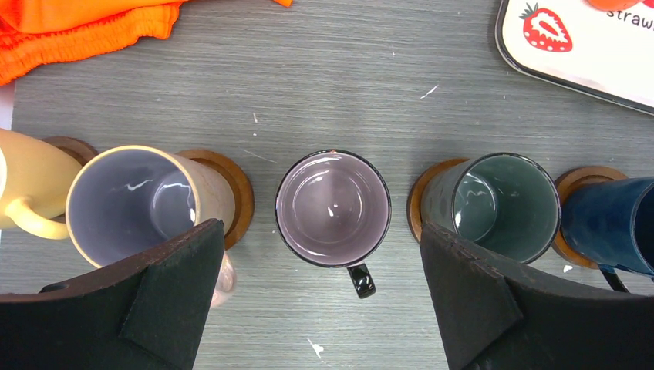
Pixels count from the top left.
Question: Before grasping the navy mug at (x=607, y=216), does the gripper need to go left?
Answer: no

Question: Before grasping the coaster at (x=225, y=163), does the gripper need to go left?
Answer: yes

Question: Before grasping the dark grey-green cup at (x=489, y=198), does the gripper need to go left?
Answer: no

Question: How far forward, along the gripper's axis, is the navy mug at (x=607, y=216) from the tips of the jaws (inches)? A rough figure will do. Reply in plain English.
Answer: The along-axis distance from the fingertips to the navy mug at (x=607, y=216) works out to 3 inches.

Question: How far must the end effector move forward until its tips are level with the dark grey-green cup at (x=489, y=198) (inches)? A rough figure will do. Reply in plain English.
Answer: In the gripper's forward direction, the gap from the tips to the dark grey-green cup at (x=489, y=198) measures 5 inches.

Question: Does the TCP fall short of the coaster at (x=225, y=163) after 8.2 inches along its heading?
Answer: no

